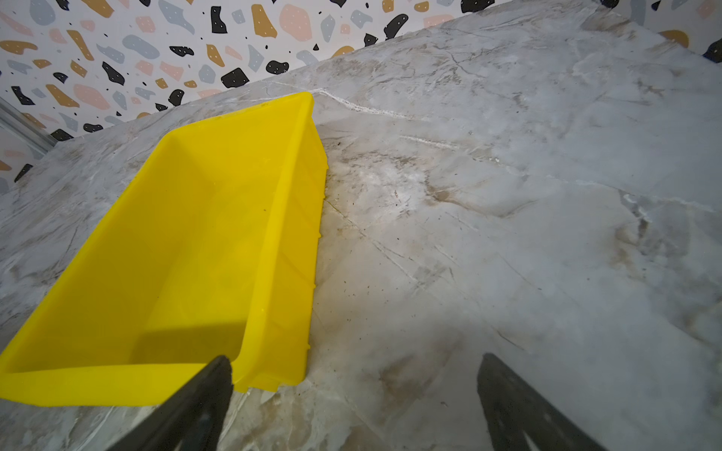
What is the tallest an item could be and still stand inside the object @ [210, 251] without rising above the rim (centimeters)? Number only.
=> 7.0
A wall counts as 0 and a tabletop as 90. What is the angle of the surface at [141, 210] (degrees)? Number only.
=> 4
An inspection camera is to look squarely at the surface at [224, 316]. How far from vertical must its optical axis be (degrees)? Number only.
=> 3
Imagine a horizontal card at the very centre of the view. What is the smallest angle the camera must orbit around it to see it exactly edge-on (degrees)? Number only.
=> 51
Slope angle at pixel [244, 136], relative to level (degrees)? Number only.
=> 86
